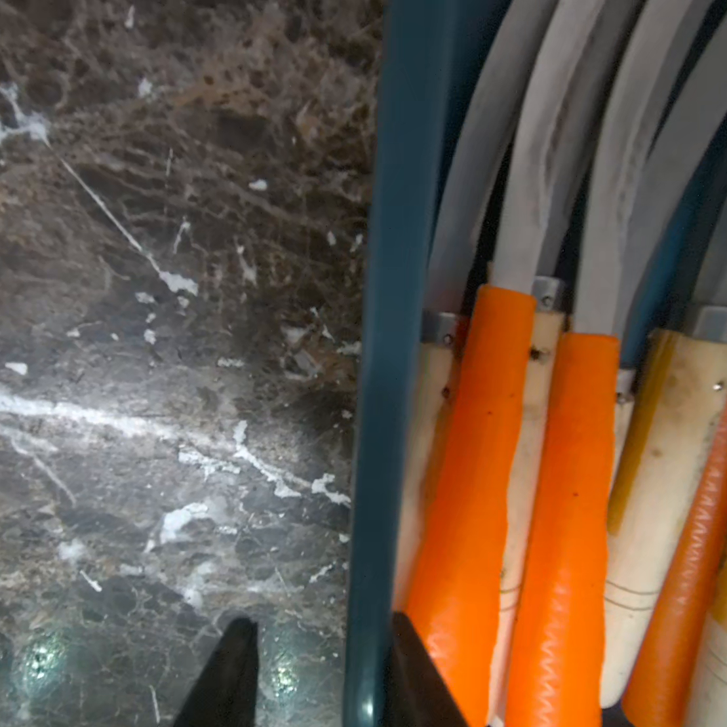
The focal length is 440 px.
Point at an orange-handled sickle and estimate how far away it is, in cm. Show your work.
Position in the image: (453, 592)
Edges: (431, 504), (505, 513)
Apparent size = √((505 - 431)² + (513 - 504)²) = 75 px
Physical size ≈ 1.8 cm
Depth = focal length × physical size / apparent size = 440 × 1.8 / 75 = 10.6 cm
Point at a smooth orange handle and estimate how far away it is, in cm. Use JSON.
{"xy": [558, 633], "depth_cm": 11.8}
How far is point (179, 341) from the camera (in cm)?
13.1
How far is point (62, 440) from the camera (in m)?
0.137
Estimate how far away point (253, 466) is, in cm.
14.7
